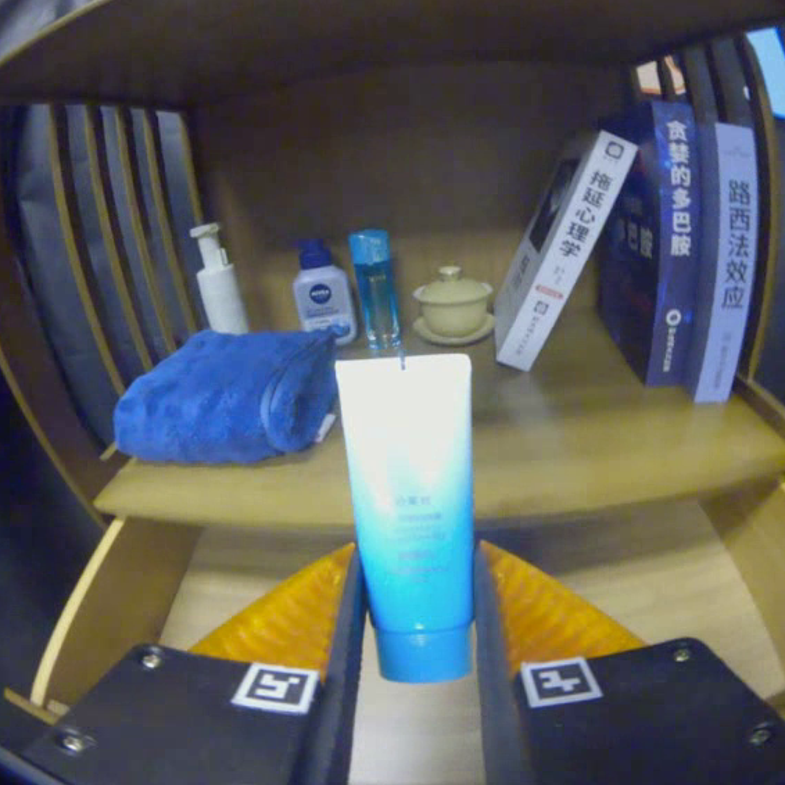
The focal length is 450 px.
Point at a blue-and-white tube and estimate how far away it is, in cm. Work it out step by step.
Location: (409, 512)
Opposite edges: (353, 520), (473, 517)
Span in the image = sqrt((473 - 353)^2 + (520 - 517)^2) = 120 px
Real span: about 3.4 cm
Distance = focal length * real span / span in the image = 450 * 3.4 / 120 = 12.8 cm
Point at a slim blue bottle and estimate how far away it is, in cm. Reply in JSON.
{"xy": [376, 286], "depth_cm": 45.0}
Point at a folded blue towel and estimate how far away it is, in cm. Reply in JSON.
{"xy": [226, 413], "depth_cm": 29.9}
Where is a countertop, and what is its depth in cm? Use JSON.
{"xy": [577, 444], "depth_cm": 30.4}
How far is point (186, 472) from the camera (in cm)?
31.8
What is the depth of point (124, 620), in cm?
24.4
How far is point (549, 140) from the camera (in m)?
0.428
